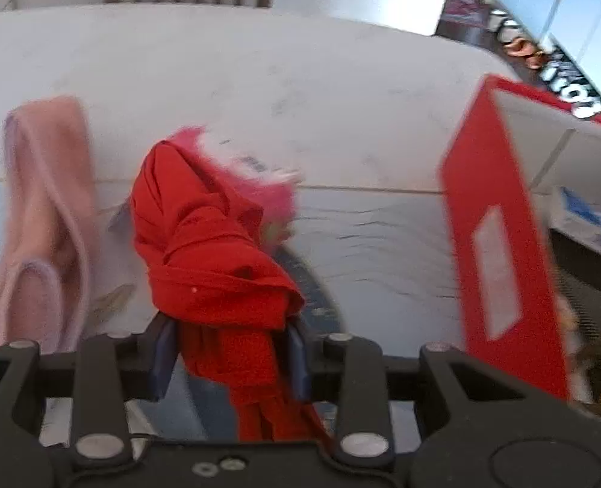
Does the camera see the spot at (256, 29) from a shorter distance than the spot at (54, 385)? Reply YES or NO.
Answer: NO
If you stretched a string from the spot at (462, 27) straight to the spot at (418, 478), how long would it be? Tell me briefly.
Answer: Roughly 2.678 metres in a straight line.
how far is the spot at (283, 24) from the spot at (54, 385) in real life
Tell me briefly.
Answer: Straight line: 0.493 metres.
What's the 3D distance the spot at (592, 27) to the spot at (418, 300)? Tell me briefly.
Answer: Just about 2.294 metres.
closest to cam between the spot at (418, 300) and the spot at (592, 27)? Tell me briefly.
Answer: The spot at (418, 300), I think.
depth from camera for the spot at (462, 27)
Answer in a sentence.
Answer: It's 2.236 metres away.
